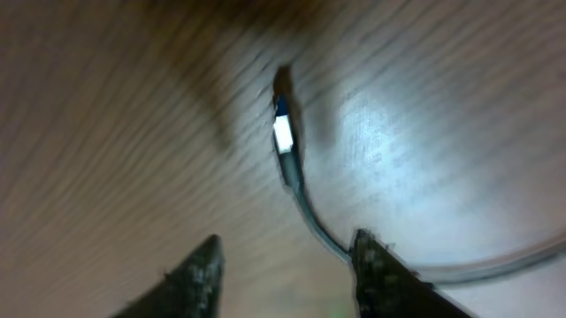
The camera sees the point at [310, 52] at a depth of 9cm.
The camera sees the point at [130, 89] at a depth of 10cm.
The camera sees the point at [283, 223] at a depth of 14cm.
